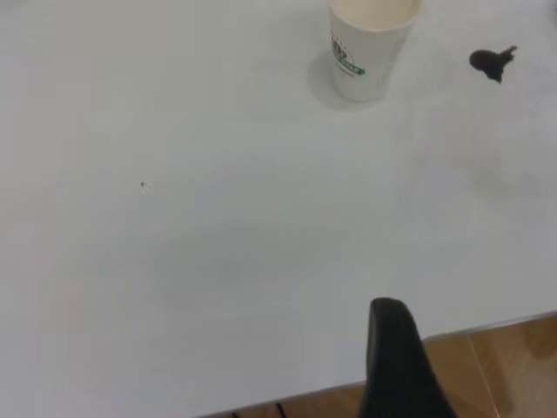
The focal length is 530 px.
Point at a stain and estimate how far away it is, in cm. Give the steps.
Position in the image: (491, 62)
Edge pixels: (478, 49), (506, 64)
Apparent span = sqrt((506 - 478)^2 + (64 - 49)^2) = 32 px
Actual span: about 3.5 cm
Distance from the camera = focal length * actual span / apparent span = 530 * 3.5 / 32 = 58.0 cm
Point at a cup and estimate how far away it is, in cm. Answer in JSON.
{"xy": [369, 47], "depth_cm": 47.5}
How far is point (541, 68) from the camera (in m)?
0.596
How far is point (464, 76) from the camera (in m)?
0.594
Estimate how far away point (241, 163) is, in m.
0.554
